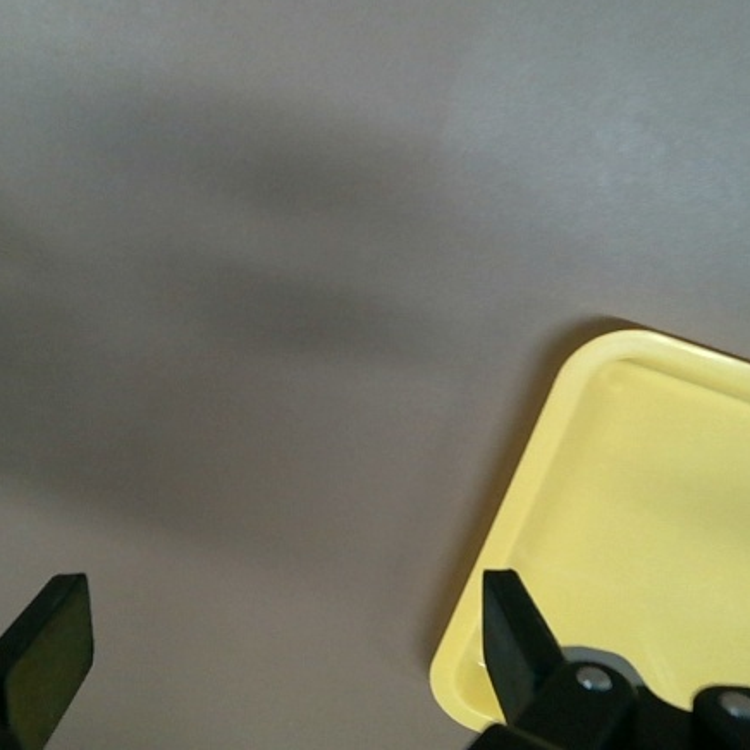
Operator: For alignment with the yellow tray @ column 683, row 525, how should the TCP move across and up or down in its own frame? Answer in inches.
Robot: Go 8.2 inches right and 2.6 inches down.
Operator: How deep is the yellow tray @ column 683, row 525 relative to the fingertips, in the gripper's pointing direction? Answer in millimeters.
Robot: 196 millimeters or so.
